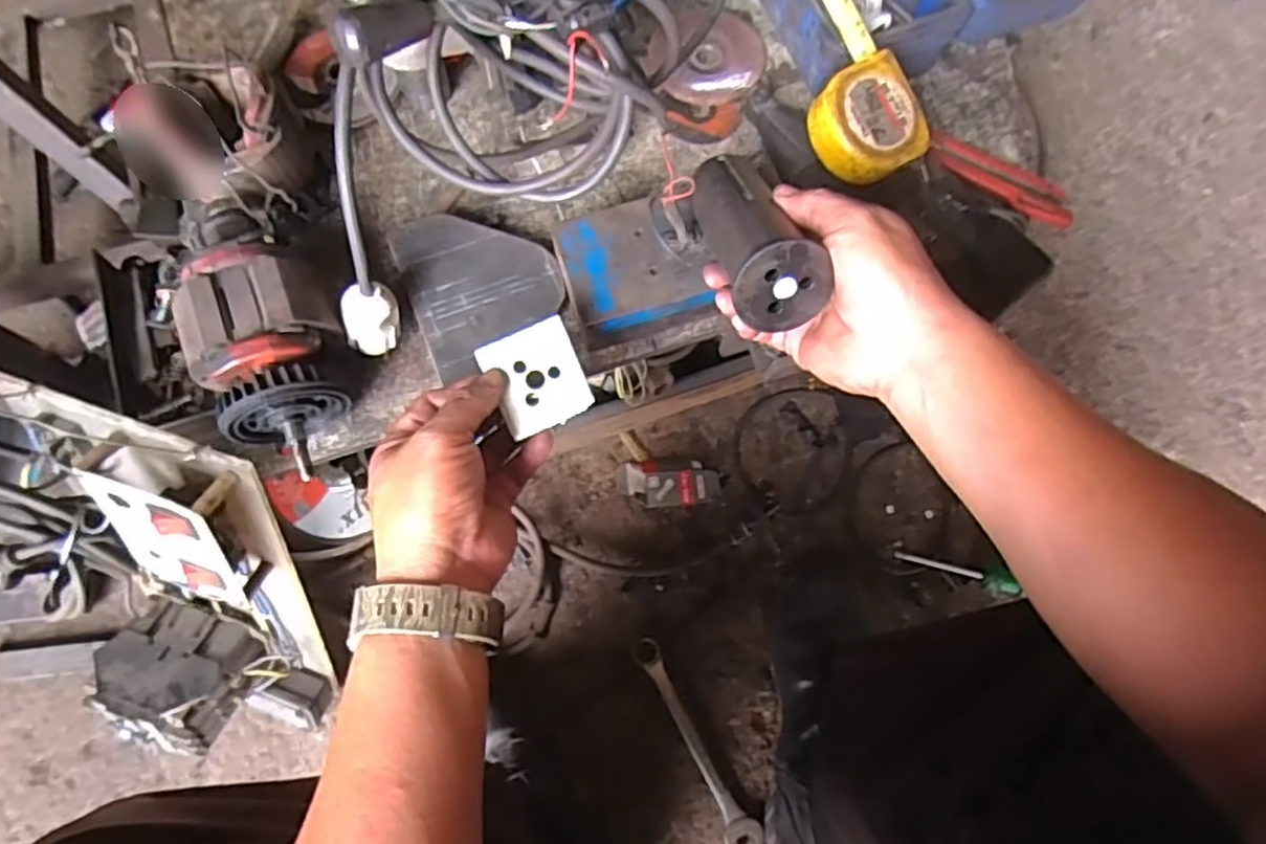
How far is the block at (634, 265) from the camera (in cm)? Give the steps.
Edge pixels: (569, 294), (704, 253)
Actual size across the line of sight ~ 9.9 cm
Size in the image = sqrt((704 - 569)**2 + (294 - 253)**2) = 141 px
Focal length ~ 740 px
Depth = focal length * actual size / size in the image = 740 * 9.9 / 141 = 52.0 cm
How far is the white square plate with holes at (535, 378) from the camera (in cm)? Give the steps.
Edge pixels: (515, 332), (555, 427)
Actual size across the line of sight ~ 6.3 cm
Size in the image = sqrt((555 - 515)**2 + (427 - 332)**2) = 103 px
Depth = focal length * actual size / size in the image = 740 * 6.3 / 103 = 45.3 cm
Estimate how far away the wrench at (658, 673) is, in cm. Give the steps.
Edge pixels: (648, 638), (747, 843)
Actual size across the line of sight ~ 22.9 cm
Size in the image = sqrt((747 - 648)**2 + (843 - 638)**2) = 228 px
Depth = focal length * actual size / size in the image = 740 * 22.9 / 228 = 74.3 cm
